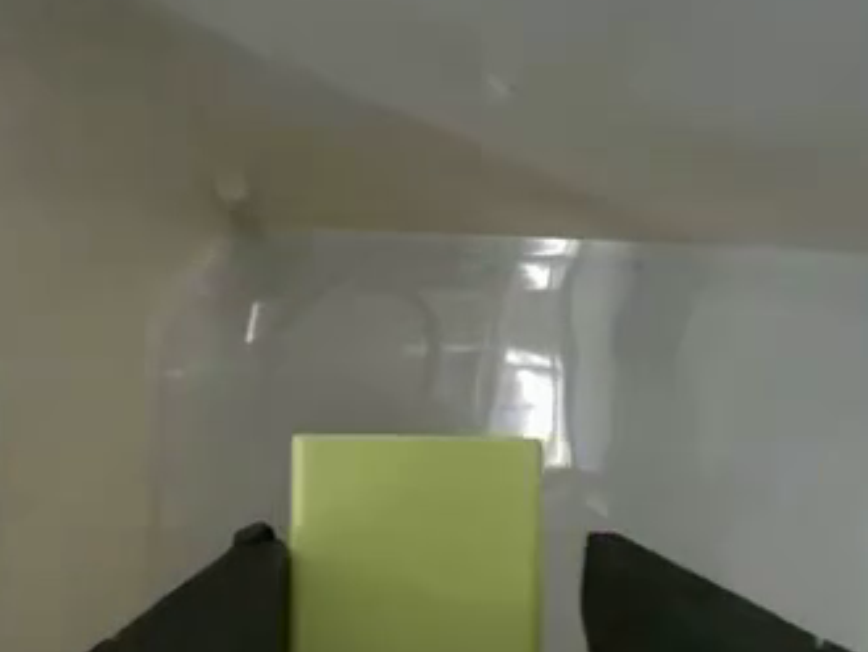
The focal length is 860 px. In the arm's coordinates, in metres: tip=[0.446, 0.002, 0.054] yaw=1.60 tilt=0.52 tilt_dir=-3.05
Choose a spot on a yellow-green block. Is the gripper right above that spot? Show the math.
Yellow-green block: pixel (416, 563)
Spot straight below the gripper: (441, 566)
Error right in the image ≈ -0.004 m
Error up in the image ≈ 0.000 m
Image right, in the arm's axes = (cos(yaw), sin(yaw)) = (cos(1.60), sin(1.60)) = (-0.029, 1.000)
Image up, in the arm's axes = (-sin(yaw), cos(yaw)) = (-1.000, -0.029)
Move = error right · image right + error up · image up = -0.004 · (-0.029, 1.000) + 0.000 · (-1.000, -0.029) = (0.000, -0.004) m
Target = tip + move = (0.446, 0.002) + (0.000, -0.004) = (0.446, -0.002) m
Distance to move = √(0.000² + (-0.004)²) = 0.004 m
Lined up (within 0.02 m)? 0.004 < 0.02, so yes
